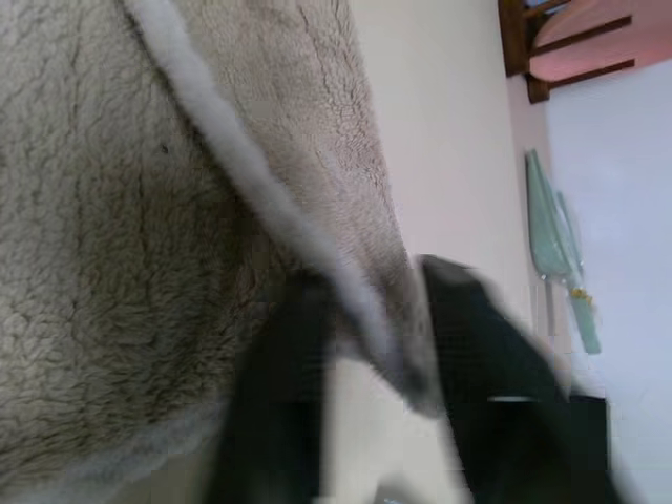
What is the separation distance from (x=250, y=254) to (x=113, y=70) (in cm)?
4.2

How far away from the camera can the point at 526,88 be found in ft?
1.652

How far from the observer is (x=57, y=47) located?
0.069 meters

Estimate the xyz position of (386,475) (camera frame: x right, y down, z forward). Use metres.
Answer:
(0.018, 0.074, 0.136)

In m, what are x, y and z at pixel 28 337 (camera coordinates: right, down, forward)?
(-0.047, 0.013, 0.063)

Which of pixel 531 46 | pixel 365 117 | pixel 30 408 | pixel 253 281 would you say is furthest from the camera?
pixel 531 46

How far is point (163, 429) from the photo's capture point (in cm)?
7.3

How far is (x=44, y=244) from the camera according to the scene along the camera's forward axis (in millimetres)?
67

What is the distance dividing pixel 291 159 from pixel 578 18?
17.31 inches

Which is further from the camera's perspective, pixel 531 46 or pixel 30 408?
pixel 531 46

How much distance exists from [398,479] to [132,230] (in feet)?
0.390

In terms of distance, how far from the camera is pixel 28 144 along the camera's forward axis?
67mm

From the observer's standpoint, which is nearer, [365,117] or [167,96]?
[167,96]

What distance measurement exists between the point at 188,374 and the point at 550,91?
60.5 cm

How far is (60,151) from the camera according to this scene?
0.230ft

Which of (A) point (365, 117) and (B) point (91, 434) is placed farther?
(A) point (365, 117)

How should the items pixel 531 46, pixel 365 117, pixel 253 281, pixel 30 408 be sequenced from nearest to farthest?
pixel 30 408 → pixel 253 281 → pixel 365 117 → pixel 531 46

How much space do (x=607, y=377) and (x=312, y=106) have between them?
612 mm

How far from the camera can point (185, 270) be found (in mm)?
80

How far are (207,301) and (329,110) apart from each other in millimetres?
68

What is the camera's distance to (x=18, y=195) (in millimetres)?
65

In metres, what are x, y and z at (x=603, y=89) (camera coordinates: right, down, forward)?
(0.335, -0.200, 0.508)

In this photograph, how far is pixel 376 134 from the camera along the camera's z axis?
136 mm
